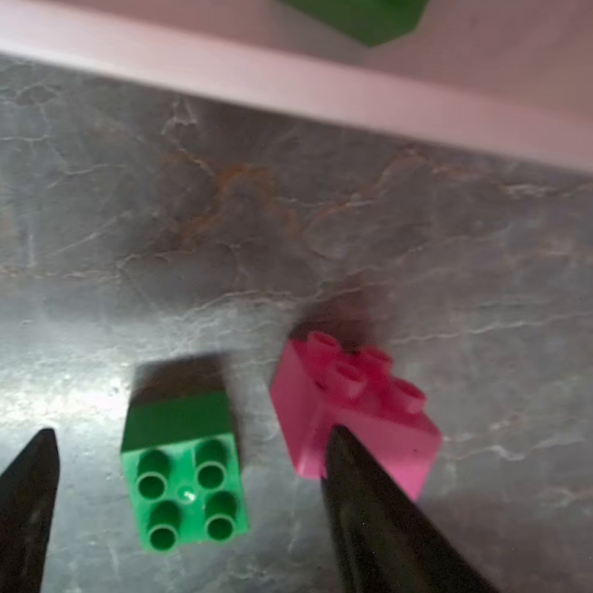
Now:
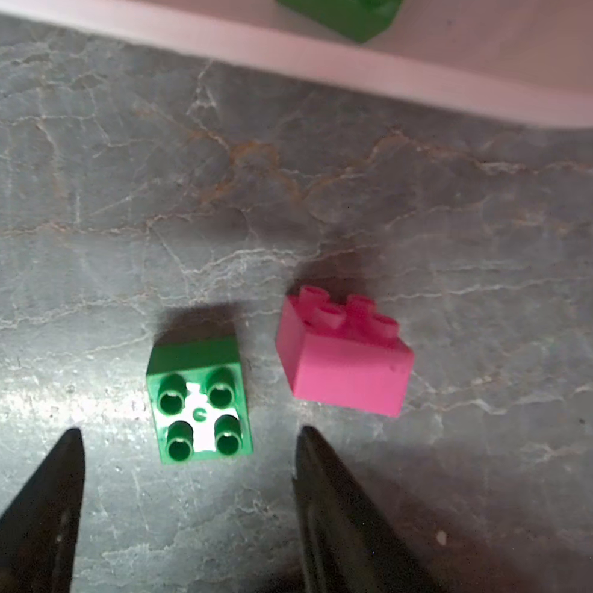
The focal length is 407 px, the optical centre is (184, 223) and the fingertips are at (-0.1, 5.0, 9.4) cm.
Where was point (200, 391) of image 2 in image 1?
[187, 469]
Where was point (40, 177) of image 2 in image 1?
out of view
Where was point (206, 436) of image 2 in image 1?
[194, 518]
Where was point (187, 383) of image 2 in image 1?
[170, 460]
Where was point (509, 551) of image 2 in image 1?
out of view
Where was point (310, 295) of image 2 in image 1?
[319, 346]
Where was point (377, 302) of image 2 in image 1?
[390, 351]
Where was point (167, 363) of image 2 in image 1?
[146, 435]
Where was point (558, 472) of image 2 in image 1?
[577, 516]
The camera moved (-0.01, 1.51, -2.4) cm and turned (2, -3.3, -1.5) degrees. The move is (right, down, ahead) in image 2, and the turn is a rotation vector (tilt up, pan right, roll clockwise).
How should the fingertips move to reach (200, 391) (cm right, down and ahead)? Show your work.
Match in image 1: (187, 469)
Lens distortion: small
Corrected for the turn = (187, 469) rotated by (-2, 3.3, 1.5) degrees = (204, 490)
Shift in y = 490 - 391 = 99 px
Pixels from centre = 490 - 223 = 267 px
Depth = (focal length * move down - pixels from centre * move ahead) / shift = (407 * 1.51 - 267 * (-2.4)) / 99 = (614.57 - (-640.8)) / 99 = 1255.37 / 99 = 12.7 cm
Right of the camera: about 0.5 cm
Down from the camera: about 4.9 cm
Offset = (right, down, depth) - fingertips = (0.5, 4.9, 12.7) - (-0.1, 5.0, 9.4) = (0.6, -0.1, 3.3) cm
If I closed now, would that point be between the fingertips? no
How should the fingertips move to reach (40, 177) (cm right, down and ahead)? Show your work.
Match in image 1: out of view, so can't triangulate
Estimated depth: about 14.3 cm
Right of the camera = (x - centre x) * depth / focal length = (40 - 184) * 14.3 / 407 = -5.1 cm
Down from the camera = (y - centre y) * depth / focal length = (177 - 223) * 14.3 / 407 = -1.6 cm
Offset = (right, down, depth) - fingertips = (-5.1, -1.6, 14.3) - (-0.1, 5.0, 9.4) = (-5.0, -6.6, 4.9) cm
If I closed now, would that point be between the fingertips? no
